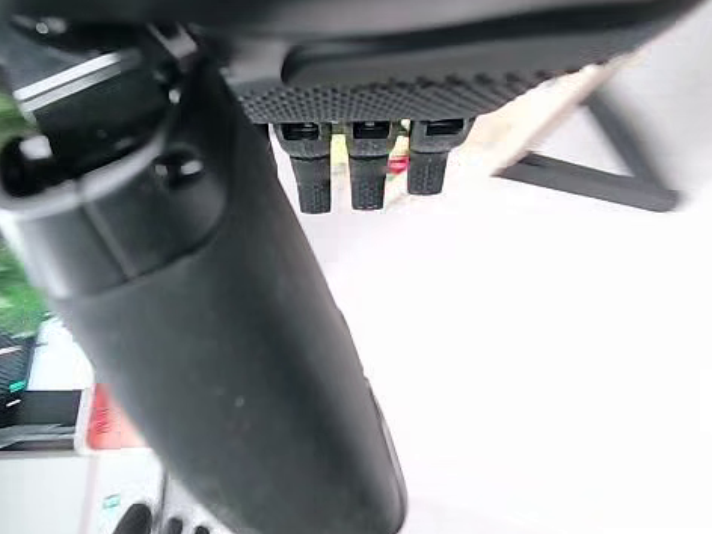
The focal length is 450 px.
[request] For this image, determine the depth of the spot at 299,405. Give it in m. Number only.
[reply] 0.076
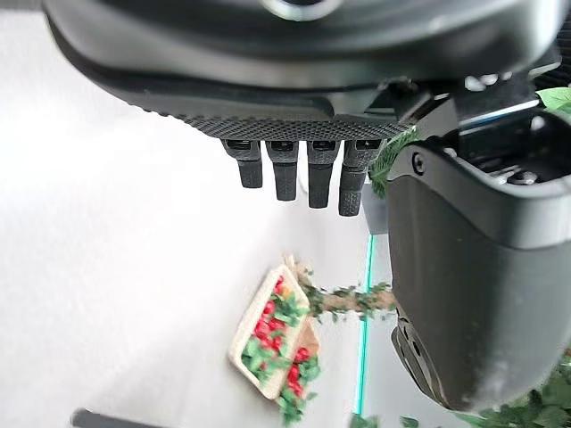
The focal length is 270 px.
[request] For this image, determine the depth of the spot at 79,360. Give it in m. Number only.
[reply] 0.595
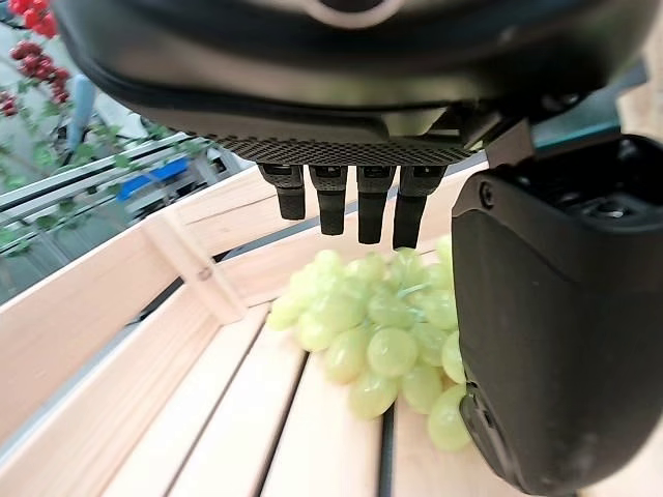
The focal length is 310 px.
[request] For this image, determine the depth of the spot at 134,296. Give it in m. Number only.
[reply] 0.298
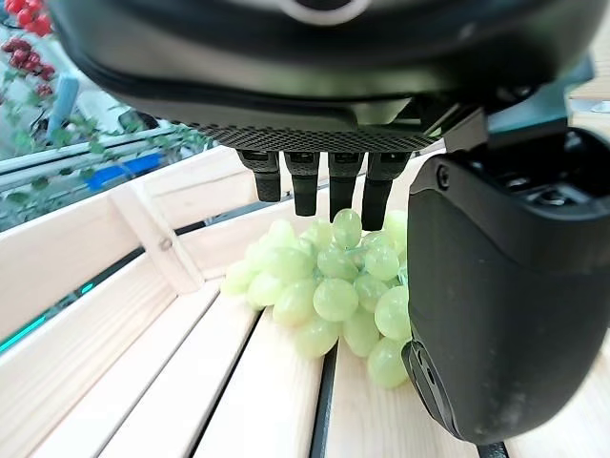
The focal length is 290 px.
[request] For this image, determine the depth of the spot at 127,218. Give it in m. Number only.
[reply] 0.328
